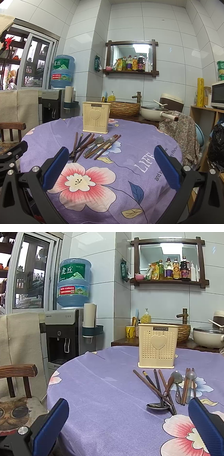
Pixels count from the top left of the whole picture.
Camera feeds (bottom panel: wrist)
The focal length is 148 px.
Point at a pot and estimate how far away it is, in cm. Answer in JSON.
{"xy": [212, 340], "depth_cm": 86.0}
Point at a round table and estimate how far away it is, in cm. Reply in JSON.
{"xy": [104, 393], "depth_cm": 34.1}
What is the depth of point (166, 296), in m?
1.328
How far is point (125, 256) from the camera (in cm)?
117.7
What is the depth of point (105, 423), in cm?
23.2
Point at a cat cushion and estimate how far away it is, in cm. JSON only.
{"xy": [7, 412], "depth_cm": 34.4}
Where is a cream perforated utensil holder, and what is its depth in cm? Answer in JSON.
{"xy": [157, 345], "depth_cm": 50.5}
